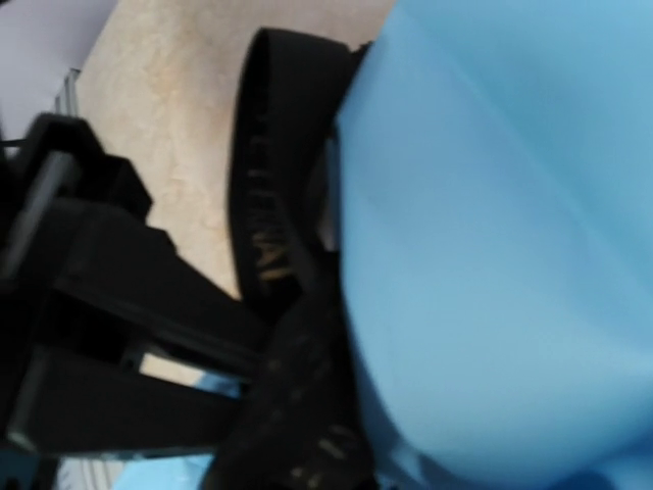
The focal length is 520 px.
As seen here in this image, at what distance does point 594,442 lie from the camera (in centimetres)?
7.6

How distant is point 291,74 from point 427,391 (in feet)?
0.265

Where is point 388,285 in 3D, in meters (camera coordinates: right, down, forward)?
(0.013, 0.008, 0.102)

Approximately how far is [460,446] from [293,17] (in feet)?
0.806

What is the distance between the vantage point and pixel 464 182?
9.1 centimetres

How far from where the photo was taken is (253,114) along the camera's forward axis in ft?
0.488

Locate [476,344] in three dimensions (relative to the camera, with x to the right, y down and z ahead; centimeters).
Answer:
(2.6, 1.7, 8.4)

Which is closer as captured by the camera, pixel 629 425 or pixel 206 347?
pixel 629 425

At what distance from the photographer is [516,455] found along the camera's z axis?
0.085 meters

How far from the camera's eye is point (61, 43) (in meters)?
0.563

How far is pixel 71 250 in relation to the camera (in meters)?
0.107

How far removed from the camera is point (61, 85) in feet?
1.979

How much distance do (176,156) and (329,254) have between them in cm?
23.8

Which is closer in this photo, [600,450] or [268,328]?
[600,450]

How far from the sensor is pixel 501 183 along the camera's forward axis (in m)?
0.086

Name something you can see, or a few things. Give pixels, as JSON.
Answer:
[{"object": "ribbon", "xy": [267, 195]}]

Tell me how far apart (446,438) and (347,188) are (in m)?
0.058

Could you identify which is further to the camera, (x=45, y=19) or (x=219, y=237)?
(x=45, y=19)
